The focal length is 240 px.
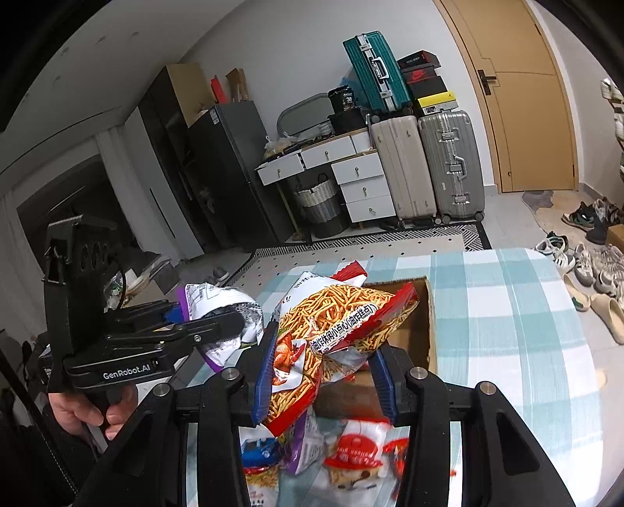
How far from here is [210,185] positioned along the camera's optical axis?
222.0 centimetres

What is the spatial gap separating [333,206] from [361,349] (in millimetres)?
1995

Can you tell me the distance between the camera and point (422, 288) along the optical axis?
31.4 centimetres

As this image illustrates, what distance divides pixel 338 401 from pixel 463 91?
2304mm

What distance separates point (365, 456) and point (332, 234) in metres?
1.986

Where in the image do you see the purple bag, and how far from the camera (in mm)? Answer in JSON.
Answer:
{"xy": [218, 299], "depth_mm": 170}

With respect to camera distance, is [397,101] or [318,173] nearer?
[397,101]

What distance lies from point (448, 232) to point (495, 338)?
1.461 meters

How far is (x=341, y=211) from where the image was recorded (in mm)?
2079

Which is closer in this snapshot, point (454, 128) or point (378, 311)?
point (378, 311)

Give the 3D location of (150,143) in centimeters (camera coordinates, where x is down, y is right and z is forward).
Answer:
(-166.2, -228.1, 219.9)

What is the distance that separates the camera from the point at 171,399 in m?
0.059

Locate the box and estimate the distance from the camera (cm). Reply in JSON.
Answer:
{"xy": [421, 323], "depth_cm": 34.5}

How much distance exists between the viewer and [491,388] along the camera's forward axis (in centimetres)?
6.0

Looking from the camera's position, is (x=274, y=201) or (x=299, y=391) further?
(x=274, y=201)

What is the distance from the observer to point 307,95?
1781mm

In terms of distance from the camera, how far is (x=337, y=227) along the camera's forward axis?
6.876 feet

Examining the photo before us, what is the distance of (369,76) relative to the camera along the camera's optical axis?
1229 mm

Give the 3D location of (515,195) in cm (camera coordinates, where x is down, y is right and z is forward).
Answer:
(-69.0, 178.2, 160.6)
